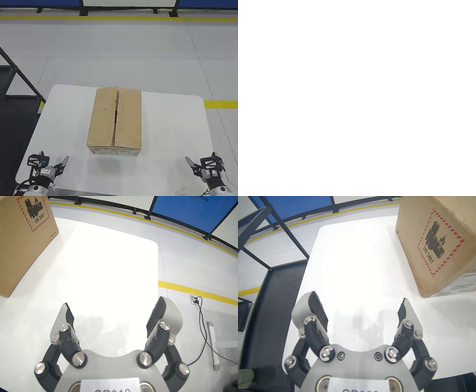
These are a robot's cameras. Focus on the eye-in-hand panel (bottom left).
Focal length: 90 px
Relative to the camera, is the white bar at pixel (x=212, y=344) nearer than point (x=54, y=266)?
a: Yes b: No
b

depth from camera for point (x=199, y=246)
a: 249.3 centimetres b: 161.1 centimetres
b

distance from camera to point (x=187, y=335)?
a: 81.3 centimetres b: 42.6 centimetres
a

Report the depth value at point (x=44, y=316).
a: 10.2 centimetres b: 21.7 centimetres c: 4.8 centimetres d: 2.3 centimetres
b

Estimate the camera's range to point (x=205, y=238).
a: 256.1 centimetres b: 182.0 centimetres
b

